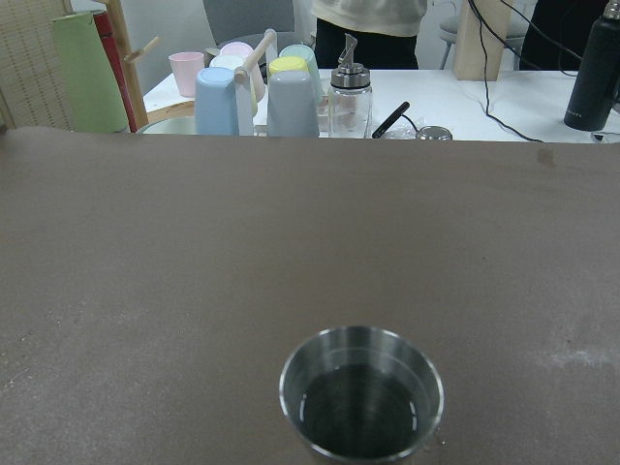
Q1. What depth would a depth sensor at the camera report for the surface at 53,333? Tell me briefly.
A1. About 0.303 metres.

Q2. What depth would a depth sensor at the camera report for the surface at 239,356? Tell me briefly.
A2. About 0.284 metres.

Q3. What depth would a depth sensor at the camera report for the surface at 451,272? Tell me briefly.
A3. About 0.347 metres.

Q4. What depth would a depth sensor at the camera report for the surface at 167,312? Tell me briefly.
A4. About 0.318 metres.

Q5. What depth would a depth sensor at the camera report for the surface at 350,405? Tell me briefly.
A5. About 0.152 metres.

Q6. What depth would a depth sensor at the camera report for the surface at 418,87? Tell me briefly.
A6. About 1.040 metres.

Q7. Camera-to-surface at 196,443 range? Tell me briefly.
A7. Around 0.238 metres.

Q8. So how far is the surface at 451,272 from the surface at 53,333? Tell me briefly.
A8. Straight line: 0.288 metres.

